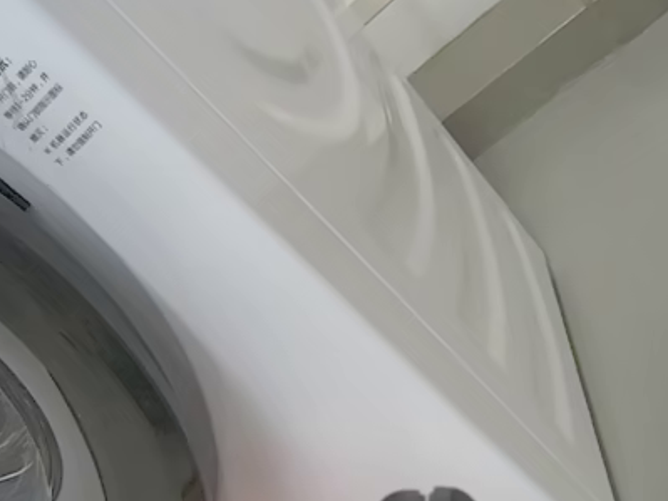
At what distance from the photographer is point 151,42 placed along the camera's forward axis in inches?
16.86

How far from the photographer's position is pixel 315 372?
0.45 metres

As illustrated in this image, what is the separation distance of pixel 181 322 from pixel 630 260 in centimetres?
51.6

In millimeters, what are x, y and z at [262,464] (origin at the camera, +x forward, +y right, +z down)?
(487, -44, 129)

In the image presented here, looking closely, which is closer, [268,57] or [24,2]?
[24,2]

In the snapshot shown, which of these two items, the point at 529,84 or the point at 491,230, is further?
the point at 529,84

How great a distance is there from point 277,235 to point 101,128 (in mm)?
93

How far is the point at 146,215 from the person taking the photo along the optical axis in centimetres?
40.5

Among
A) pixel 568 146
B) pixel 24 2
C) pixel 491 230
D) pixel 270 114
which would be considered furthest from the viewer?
pixel 568 146

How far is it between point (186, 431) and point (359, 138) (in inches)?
10.25

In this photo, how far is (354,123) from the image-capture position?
0.61 metres

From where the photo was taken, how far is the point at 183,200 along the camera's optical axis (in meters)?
0.40

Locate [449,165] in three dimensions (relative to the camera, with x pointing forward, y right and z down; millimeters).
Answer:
(765, 105, -76)

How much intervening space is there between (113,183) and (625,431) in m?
0.46

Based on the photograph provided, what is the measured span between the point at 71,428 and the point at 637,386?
0.46m

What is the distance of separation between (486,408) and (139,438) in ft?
0.68

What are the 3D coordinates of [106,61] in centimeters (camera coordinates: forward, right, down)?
(38.2, -9.9, -8.1)

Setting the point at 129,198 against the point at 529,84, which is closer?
the point at 129,198

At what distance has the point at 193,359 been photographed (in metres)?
0.45

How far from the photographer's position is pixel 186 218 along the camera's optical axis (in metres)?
0.41

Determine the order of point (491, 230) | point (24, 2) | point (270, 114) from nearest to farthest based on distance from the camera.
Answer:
point (24, 2) → point (270, 114) → point (491, 230)

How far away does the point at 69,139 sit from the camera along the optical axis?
386 millimetres

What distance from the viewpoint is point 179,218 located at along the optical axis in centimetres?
40.5
